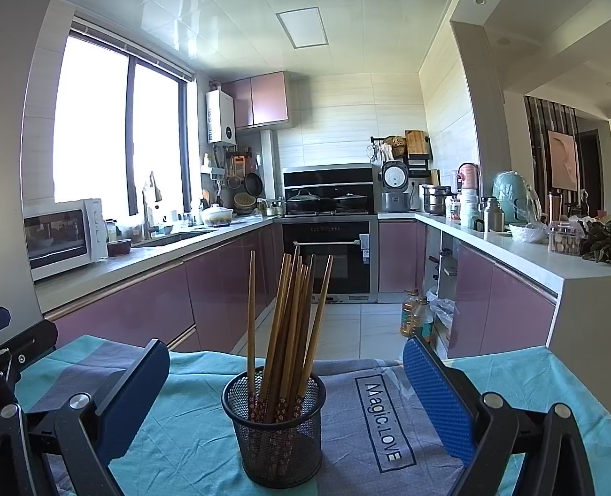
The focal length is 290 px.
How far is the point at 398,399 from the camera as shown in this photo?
31.4cm

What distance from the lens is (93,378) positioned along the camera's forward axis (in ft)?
1.069

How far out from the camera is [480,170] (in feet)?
4.944

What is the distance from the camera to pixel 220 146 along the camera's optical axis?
2.584m

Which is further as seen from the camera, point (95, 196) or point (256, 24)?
point (256, 24)

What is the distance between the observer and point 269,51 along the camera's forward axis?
6.736 feet

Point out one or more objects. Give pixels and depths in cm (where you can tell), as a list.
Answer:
- black mesh cup [276,430]
- oven [347,268]: 246.3 cm
- microwave [62,237]: 72.1 cm
- tiled kitchen floor [344,326]: 208.4 cm

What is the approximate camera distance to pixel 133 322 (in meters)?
0.831

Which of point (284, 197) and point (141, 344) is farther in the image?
point (284, 197)

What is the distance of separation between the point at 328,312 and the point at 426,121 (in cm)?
215.2

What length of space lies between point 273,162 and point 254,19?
1.565 m

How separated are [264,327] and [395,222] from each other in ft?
4.406

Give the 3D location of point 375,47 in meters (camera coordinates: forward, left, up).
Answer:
(2.019, -0.637, 1.744)

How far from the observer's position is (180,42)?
5.343ft

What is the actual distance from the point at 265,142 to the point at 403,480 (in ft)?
9.958

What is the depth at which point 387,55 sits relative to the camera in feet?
7.045

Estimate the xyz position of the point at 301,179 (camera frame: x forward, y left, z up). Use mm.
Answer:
(2832, 37, 679)
